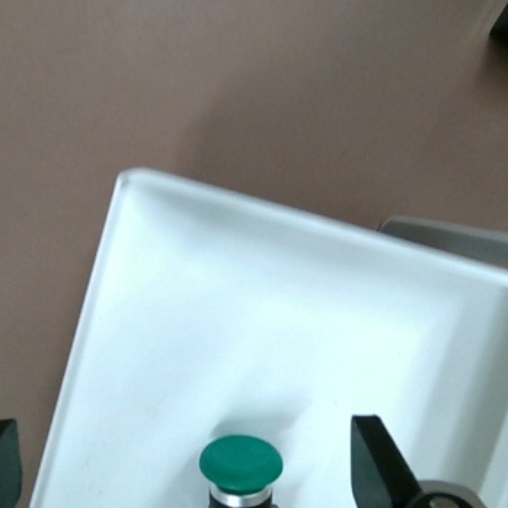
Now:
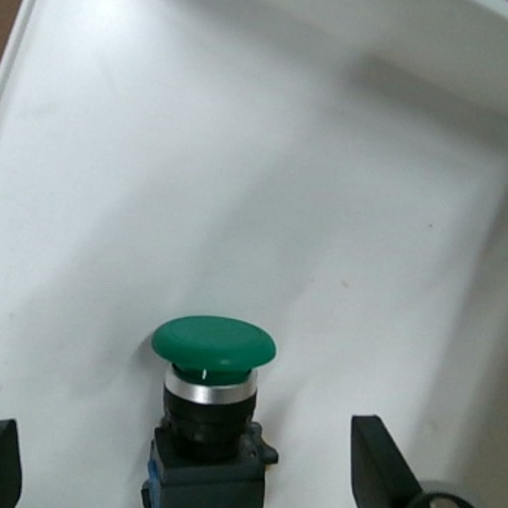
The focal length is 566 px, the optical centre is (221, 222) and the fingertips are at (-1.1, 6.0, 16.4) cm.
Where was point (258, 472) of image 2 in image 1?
out of view
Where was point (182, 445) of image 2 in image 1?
out of view
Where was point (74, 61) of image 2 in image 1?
[139, 281]
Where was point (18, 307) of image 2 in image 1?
[109, 439]
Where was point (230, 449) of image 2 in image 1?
out of view
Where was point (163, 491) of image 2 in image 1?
out of view
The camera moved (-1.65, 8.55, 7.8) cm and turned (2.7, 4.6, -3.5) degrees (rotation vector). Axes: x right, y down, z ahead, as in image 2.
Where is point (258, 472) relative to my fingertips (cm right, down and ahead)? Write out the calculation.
Match in image 1: out of view, so can't triangulate
Estimated depth ~ 17.2 cm
Right of the camera = (x - centre x) * depth / focal length = (258 - 221) * 17.2 / 566 = 1.1 cm
Down from the camera = (y - centre y) * depth / focal length = (472 - 222) * 17.2 / 566 = 7.6 cm
From the fingertips = (right, down, depth) - fingertips = (1.1, 7.6, 17.2) - (-1.1, 6.0, 16.4) = (2.2, 1.6, 0.8) cm
Would the fingertips close on that exact spot? no
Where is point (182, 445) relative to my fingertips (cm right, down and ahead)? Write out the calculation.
Match in image 1: out of view, so can't triangulate
Estimated depth ~ 17.2 cm
Right of the camera = (x - centre x) * depth / focal length = (182 - 221) * 17.2 / 566 = -1.2 cm
Down from the camera = (y - centre y) * depth / focal length = (445 - 222) * 17.2 / 566 = 6.8 cm
From the fingertips = (right, down, depth) - fingertips = (-1.2, 6.8, 17.2) - (-1.1, 6.0, 16.4) = (-0.1, 0.8, 0.8) cm
Would the fingertips close on that exact spot? maybe
